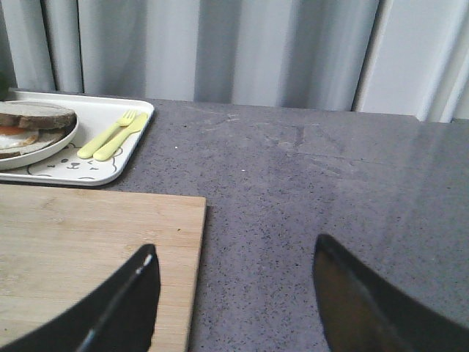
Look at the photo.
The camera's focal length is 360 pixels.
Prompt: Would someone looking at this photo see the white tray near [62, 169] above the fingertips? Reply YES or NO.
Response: YES

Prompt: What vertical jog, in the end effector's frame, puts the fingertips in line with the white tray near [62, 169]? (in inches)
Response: down: 4.0 in

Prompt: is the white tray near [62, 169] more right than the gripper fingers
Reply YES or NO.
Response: NO

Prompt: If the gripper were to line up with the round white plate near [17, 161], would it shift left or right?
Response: left

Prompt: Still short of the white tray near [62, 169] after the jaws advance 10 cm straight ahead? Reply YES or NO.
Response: YES

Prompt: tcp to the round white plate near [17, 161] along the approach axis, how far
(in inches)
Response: 13.3 in

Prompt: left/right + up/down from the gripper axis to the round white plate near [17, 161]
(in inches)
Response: left: 11.0 in, down: 3.4 in

